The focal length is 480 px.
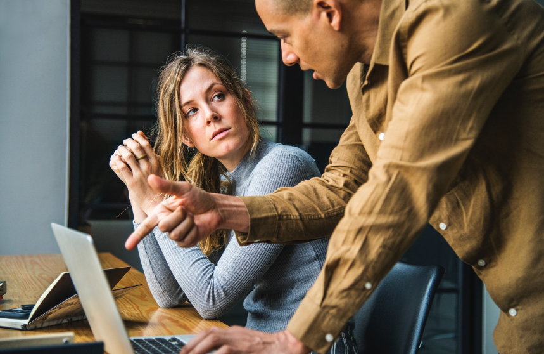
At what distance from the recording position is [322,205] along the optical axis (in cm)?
98

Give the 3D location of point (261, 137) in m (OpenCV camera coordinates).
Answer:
(-0.03, -0.12, 1.53)

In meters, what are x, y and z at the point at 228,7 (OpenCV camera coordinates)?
(-0.27, -1.05, 3.03)

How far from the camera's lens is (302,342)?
2.02 ft

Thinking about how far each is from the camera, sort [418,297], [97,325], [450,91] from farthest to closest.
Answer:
[418,297] → [97,325] → [450,91]

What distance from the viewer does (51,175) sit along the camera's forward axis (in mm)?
2908

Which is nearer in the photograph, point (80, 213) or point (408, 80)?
point (408, 80)

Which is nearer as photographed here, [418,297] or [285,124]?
[418,297]

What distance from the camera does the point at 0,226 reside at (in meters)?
2.86

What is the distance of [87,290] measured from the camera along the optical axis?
76 centimetres

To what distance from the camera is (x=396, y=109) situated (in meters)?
0.66

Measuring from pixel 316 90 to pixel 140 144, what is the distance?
76.3 inches

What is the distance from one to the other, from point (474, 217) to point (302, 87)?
240cm

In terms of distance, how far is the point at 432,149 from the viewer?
615 mm

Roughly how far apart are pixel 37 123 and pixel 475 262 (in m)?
2.75

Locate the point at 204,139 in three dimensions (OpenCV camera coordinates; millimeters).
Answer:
(-205, -112, 1465)

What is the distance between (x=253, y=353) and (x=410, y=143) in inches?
13.2

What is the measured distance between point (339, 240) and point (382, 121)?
0.34m

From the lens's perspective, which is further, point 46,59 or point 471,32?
point 46,59

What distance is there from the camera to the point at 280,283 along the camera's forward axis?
1263 mm

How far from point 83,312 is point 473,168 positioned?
2.84ft

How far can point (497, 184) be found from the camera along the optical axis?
769 mm

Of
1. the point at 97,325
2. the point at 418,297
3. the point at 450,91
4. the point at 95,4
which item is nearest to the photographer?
the point at 450,91
